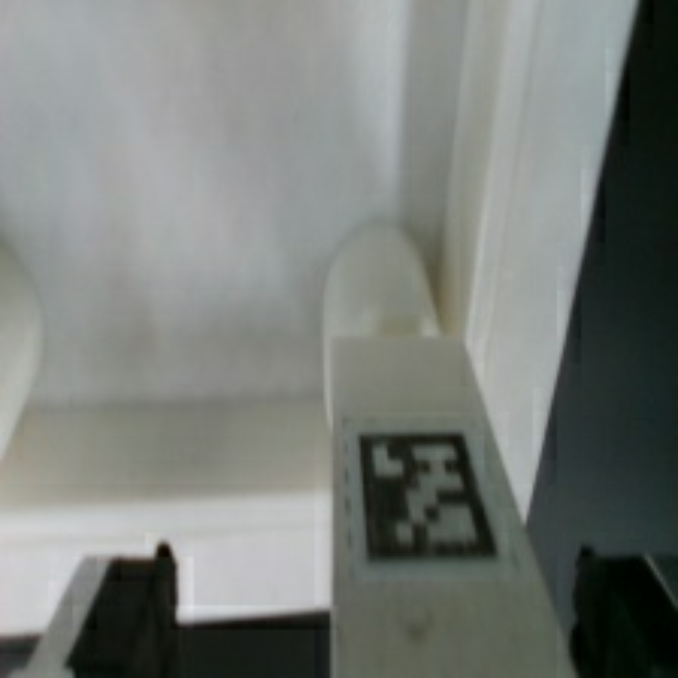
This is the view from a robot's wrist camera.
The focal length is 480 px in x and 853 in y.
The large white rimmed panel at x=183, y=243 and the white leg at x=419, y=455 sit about 0.080 m from each other.
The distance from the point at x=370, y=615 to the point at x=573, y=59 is 0.080 m.
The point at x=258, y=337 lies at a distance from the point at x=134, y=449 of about 0.040 m.
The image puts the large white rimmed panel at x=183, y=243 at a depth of 0.135 m.
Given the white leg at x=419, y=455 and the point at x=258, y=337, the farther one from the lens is the point at x=258, y=337.
